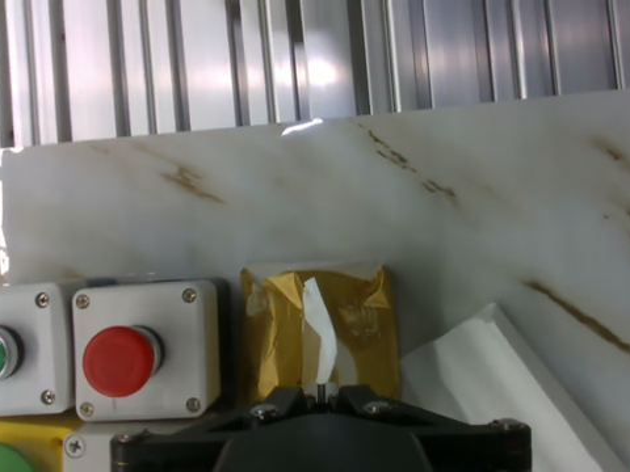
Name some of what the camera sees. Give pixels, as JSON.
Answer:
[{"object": "thin white napkin", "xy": [318, 327]}]

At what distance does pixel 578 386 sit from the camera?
0.365 m

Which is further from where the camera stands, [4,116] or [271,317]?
[4,116]

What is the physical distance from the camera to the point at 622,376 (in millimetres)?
363

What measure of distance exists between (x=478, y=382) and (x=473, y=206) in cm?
10.9

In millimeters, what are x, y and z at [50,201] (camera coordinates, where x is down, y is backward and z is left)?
(-23, -397, 174)

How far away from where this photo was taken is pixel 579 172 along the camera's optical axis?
0.369 metres

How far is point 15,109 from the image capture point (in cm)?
40.2

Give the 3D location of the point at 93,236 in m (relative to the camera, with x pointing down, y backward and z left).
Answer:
(0.000, -0.394, 0.145)

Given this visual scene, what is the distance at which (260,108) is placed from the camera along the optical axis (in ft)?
1.277

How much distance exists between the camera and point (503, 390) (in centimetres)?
35.5

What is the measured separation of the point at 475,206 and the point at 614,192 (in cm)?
8.6

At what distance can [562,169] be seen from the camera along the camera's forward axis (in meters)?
0.370

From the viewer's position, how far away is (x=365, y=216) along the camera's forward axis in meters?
0.379

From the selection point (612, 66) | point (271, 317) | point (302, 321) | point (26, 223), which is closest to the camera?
point (302, 321)

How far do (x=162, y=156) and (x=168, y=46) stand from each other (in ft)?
0.241

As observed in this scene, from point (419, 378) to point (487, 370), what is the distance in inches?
1.65

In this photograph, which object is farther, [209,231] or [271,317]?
[209,231]
